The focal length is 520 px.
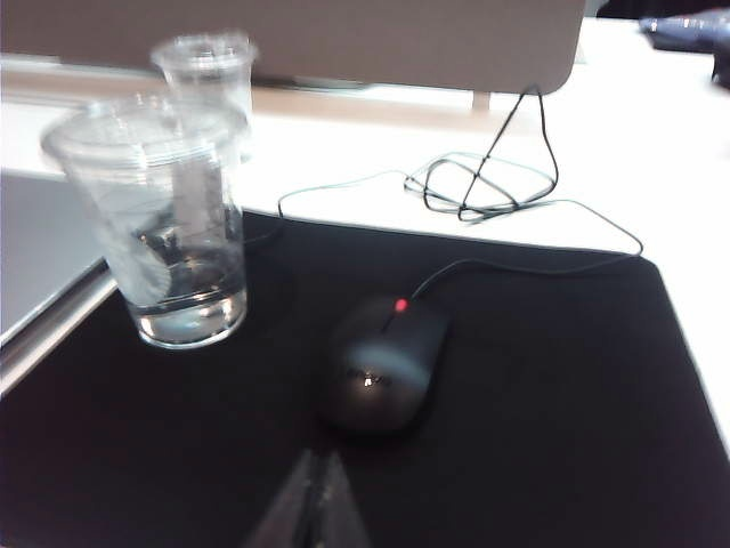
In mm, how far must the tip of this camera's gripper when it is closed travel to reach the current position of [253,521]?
145

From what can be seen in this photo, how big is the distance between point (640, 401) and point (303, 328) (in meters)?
0.191

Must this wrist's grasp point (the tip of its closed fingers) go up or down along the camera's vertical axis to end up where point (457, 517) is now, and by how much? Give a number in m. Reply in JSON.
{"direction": "down", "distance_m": 0.067}

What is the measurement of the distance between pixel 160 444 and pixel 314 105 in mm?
528

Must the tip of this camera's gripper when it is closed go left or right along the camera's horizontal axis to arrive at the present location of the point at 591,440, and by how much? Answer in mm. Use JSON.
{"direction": "right", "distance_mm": 116}

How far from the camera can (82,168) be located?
229 mm

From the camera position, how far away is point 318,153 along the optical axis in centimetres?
55.2

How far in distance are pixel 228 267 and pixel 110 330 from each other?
8.9cm

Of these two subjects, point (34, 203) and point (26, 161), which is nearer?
point (34, 203)

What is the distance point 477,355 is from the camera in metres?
0.300

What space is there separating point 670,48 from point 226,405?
104.8 centimetres

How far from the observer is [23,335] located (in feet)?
0.981

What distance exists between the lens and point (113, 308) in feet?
1.084

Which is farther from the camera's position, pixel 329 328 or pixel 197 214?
pixel 329 328

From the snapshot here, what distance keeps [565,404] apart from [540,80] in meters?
0.487

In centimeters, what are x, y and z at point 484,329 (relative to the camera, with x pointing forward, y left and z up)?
(31.8, -6.9, -3.5)

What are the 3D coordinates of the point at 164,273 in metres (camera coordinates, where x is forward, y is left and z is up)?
(0.270, 0.107, -0.001)

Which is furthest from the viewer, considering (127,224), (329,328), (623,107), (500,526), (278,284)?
(623,107)

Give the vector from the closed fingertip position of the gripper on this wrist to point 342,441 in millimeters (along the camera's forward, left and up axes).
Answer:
(155, 5, -44)

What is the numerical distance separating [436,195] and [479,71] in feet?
0.876

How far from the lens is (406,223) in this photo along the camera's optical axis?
43.3 centimetres

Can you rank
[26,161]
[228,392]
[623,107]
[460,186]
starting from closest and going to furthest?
[228,392]
[460,186]
[26,161]
[623,107]

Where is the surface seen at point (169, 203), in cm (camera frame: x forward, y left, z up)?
(24.7, 9.6, 3.3)

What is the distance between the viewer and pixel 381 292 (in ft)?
1.140

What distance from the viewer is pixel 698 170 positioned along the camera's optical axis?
1.721 ft

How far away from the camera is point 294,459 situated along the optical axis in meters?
0.242

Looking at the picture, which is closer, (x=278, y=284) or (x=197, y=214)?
(x=197, y=214)
